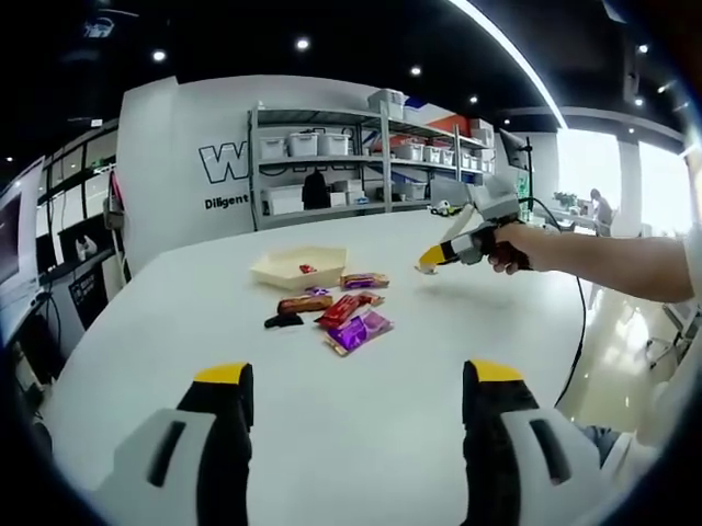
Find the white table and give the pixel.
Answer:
(221, 361)

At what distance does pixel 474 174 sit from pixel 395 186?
2020mm

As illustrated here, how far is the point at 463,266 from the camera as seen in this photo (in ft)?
1.61

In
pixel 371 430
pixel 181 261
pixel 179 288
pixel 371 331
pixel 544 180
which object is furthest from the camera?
pixel 544 180

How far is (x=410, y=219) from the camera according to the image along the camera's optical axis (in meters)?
1.15

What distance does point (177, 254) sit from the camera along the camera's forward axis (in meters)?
0.75

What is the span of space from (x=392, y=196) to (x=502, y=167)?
3.24 m

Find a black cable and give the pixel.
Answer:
(581, 331)

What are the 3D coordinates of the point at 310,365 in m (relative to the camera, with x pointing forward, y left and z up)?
(0.232, 0.049, -0.111)

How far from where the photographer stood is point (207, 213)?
218.4 centimetres

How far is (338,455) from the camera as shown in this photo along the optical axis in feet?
0.43

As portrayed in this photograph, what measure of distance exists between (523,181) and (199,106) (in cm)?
319.5

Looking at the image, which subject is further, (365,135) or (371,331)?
(365,135)

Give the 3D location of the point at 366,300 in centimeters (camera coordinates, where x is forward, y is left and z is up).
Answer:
(35.4, -1.7, -5.8)

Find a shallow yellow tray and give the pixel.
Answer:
[298,265]

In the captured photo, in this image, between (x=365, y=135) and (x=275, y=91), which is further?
(x=365, y=135)

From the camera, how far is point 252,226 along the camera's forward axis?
2.53 m

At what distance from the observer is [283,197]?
2.16 m

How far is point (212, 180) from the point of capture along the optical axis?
2.12 meters

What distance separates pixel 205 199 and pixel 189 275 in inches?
85.35
